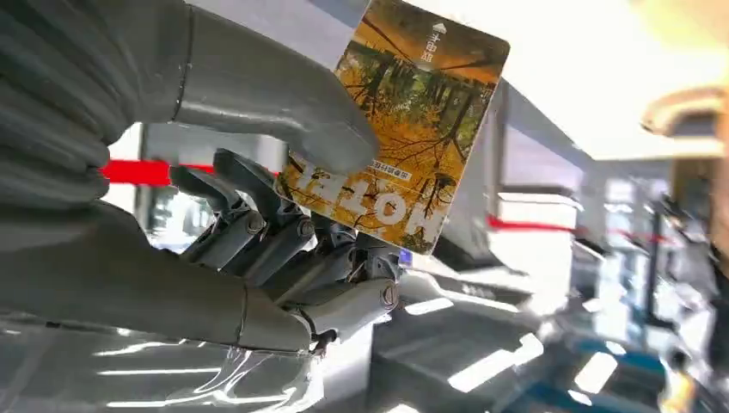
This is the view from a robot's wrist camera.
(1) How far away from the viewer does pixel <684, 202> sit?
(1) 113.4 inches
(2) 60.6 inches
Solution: 2
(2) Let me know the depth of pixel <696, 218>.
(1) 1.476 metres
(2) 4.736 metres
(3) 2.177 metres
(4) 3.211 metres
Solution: 1
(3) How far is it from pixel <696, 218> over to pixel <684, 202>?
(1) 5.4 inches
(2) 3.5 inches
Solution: 2
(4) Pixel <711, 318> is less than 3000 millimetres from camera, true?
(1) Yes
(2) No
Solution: 1
